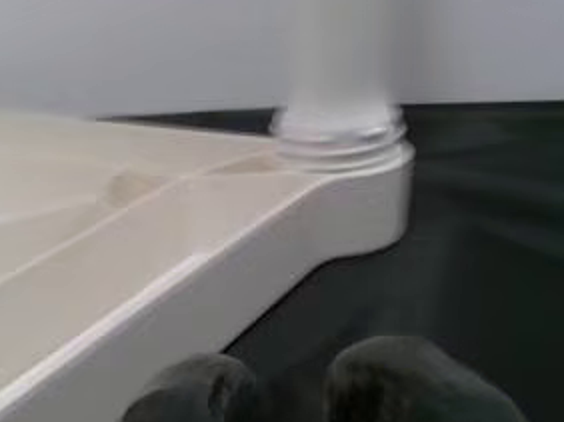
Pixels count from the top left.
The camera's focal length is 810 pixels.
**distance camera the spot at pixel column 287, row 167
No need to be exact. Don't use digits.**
Two hundred eighty-one millimetres

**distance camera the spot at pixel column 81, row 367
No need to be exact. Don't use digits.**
One hundred eighty-seven millimetres

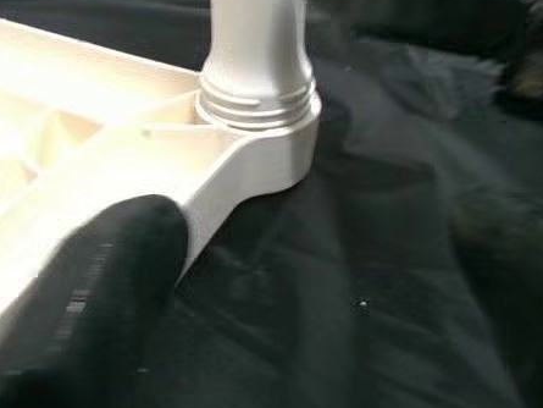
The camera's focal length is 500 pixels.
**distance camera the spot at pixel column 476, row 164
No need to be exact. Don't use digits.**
Two hundred fifty-three millimetres

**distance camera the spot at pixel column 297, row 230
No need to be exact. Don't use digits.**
Two hundred ten millimetres

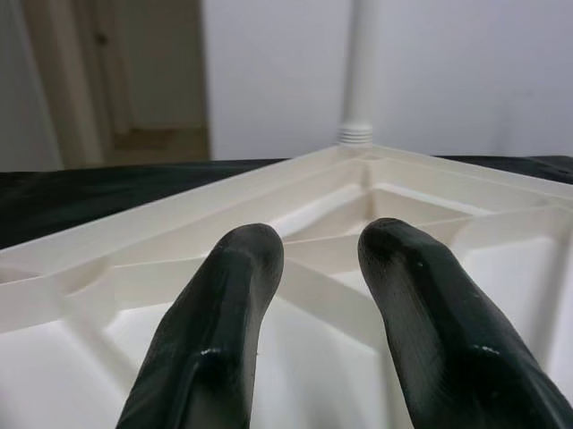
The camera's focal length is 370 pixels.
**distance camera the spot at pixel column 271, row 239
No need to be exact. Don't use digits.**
Ninety-three millimetres

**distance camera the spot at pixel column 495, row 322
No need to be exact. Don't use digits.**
Sixty millimetres

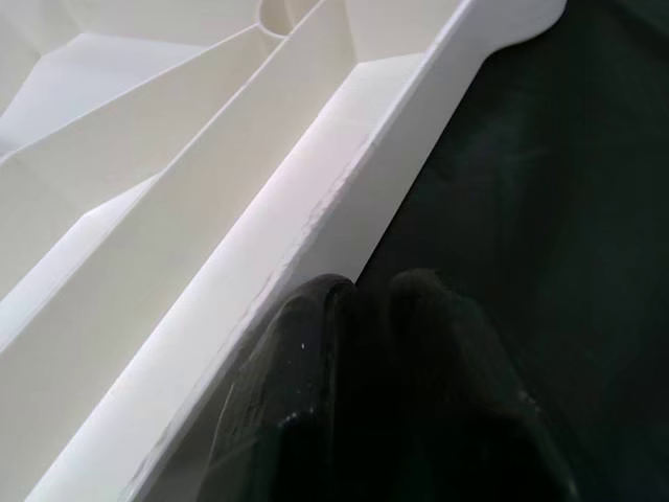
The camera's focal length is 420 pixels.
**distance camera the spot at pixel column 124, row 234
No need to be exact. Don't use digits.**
One hundred nineteen millimetres

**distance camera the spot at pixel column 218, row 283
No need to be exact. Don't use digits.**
One hundred thirty-nine millimetres

